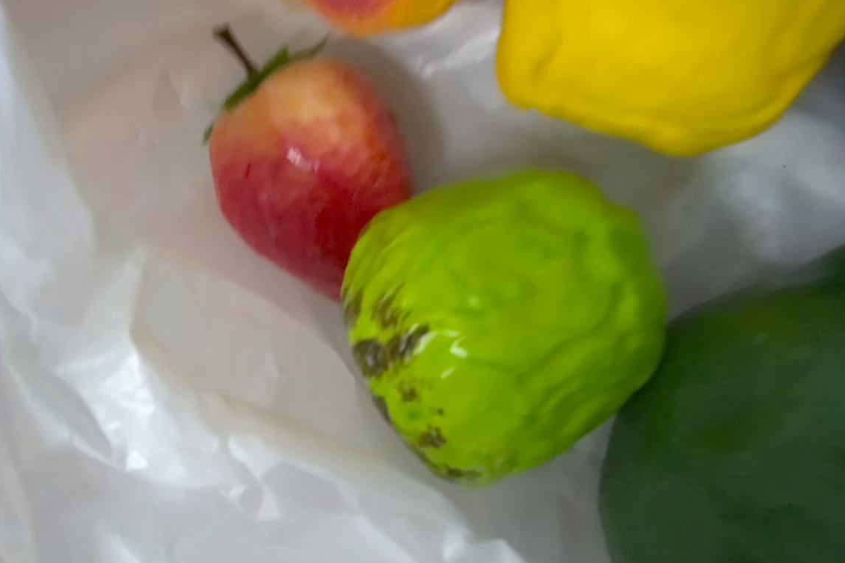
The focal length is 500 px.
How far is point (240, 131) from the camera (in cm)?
14.7
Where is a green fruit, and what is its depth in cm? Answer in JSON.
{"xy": [500, 327], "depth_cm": 10.3}
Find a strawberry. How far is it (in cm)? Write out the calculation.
Pixel: (307, 166)
Endpoints: (233, 227), (346, 66)
Size in pixels = √((346 − 233)² + (227 − 66)²) = 197 px
Actual size ≈ 5.5 cm
Depth = focal length × actual size ÷ size in pixels = 500 × 5.5 ÷ 197 = 14.0 cm
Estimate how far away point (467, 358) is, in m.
0.105
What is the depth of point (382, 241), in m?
0.120
